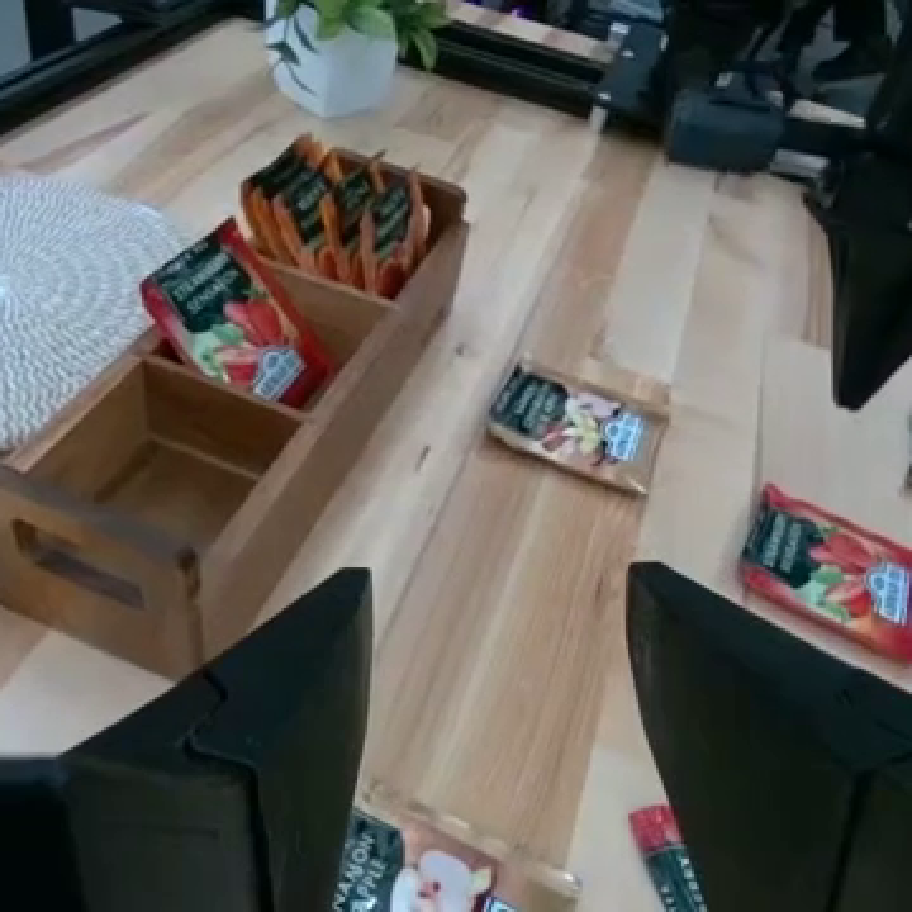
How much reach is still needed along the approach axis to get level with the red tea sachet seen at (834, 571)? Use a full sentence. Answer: The gripper's remaining advance to be level with the red tea sachet seen at (834, 571) is 20.0 cm.
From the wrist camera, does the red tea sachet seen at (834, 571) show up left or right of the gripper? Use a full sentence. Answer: With respect to the fingers, the red tea sachet seen at (834, 571) is located on the right.
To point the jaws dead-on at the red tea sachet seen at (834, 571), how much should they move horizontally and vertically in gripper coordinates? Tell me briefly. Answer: The gripper should go 15.2 cm right and 9.8 cm down.
